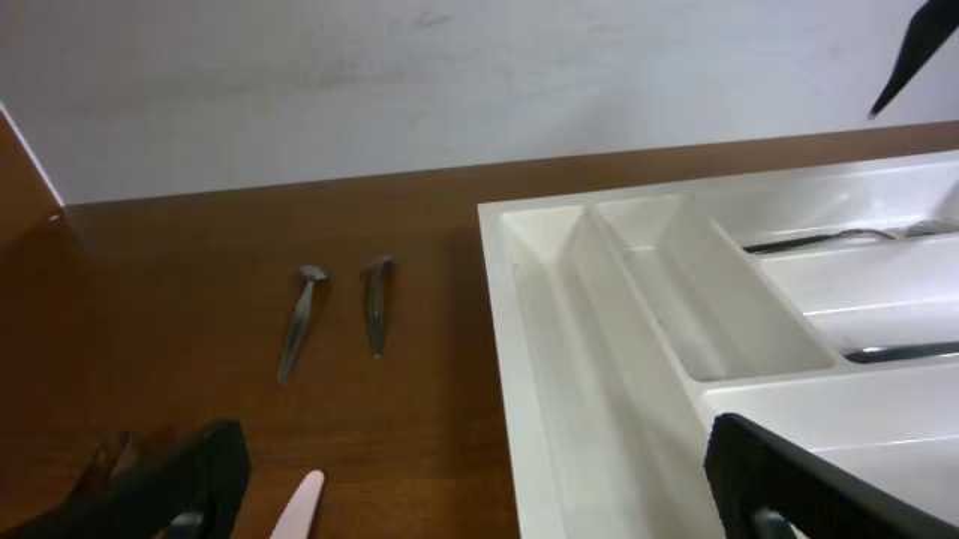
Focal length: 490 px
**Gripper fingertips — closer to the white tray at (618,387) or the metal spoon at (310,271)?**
the white tray

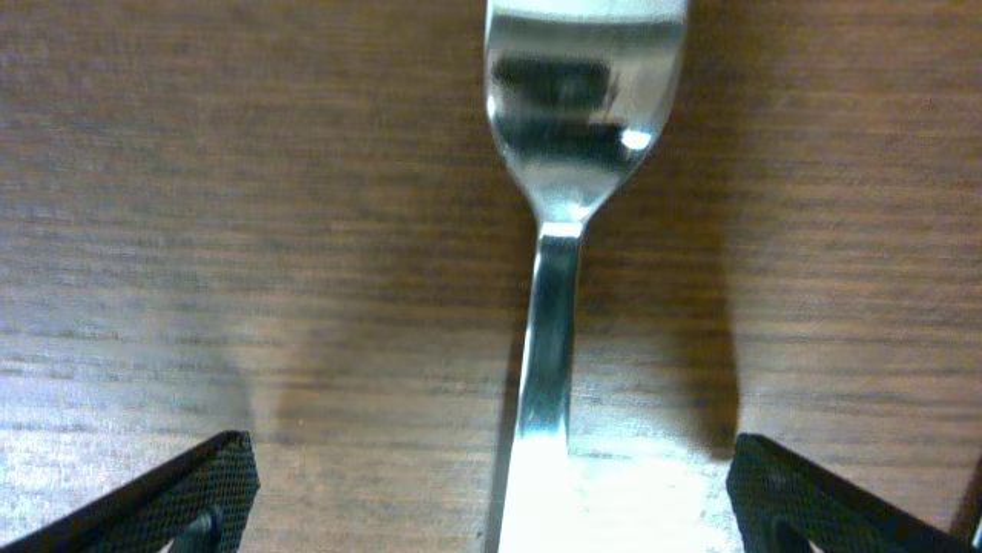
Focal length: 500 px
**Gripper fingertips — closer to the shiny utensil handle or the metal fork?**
the shiny utensil handle

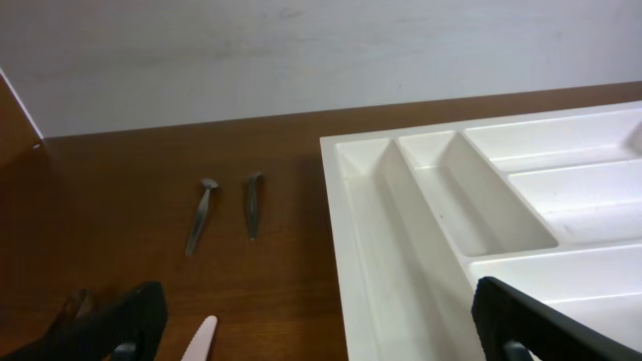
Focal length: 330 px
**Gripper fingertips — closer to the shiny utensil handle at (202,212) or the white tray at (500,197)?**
the white tray

